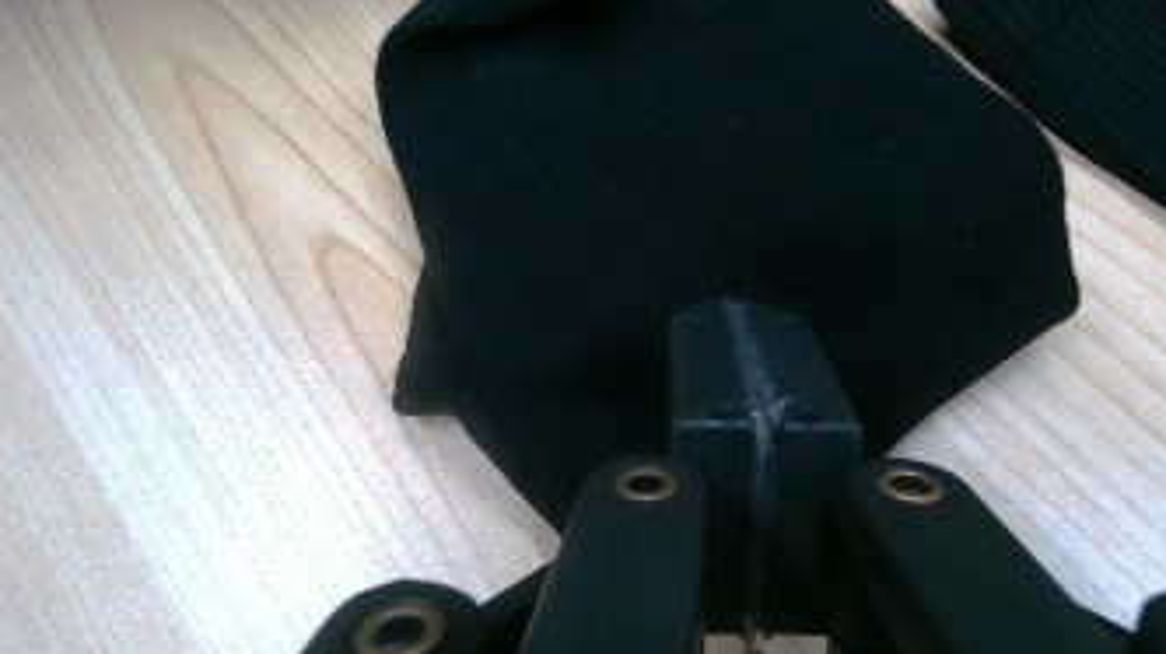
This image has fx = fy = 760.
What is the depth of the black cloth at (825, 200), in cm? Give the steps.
Actual size ≈ 8.8 cm
Opposite edges: (418, 223), (1058, 187)
Apparent size = √((1058 - 418)² + (223 - 187)²) = 641 px
Distance from the camera = focal length × actual size / apparent size = 760 × 8.8 / 641 = 10.4 cm
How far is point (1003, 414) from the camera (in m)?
0.11
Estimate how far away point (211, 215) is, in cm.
12.8
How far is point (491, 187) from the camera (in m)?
0.11
